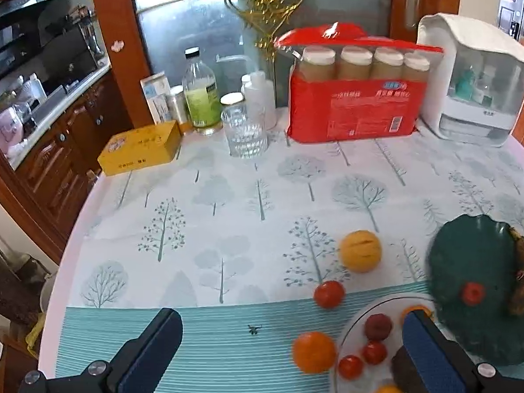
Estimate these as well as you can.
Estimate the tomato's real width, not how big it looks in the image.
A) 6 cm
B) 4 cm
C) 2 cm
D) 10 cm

B

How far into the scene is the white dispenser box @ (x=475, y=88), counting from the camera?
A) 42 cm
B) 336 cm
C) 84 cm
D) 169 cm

A

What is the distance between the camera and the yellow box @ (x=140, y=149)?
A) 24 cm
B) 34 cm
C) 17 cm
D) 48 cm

D

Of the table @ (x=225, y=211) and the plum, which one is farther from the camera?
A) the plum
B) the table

B

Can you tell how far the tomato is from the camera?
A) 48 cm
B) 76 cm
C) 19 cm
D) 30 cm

D

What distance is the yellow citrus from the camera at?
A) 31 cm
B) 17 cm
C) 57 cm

A

